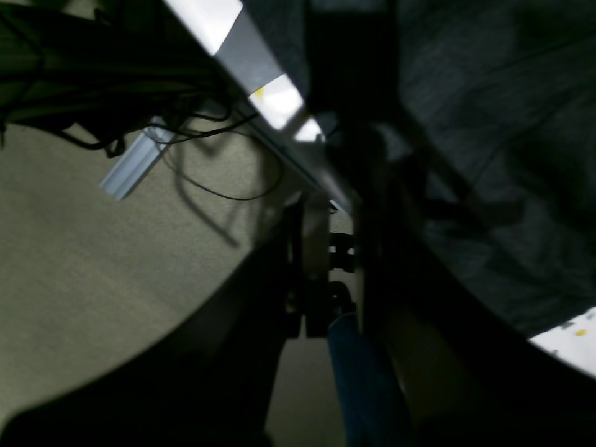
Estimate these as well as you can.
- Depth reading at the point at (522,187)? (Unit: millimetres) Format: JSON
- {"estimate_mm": 180}
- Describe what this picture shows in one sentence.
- A dark gripper reaches down towards crumpled dark cloth, with a pale strip and a plain greyish-beige surface also in view.
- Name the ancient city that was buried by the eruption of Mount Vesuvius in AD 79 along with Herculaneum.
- Pompeii was buried along with Herculaneum.
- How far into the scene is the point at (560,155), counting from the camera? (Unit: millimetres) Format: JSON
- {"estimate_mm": 172}
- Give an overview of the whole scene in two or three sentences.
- Wrinkled dark fabric fills much of the right side, with a small piece of blue material near the bottom centre. A pale strip runs diagonally from the top, and dark objects with thin cables sit at the upper left. The lower left is mostly a bare greyish-beige surface, and blurred dark gripper parts reach in from the bottom.
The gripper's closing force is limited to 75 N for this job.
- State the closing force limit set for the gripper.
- 75 N
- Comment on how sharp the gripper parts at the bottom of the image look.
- Blurry and out of focus
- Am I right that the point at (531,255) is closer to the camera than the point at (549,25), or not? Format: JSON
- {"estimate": false}
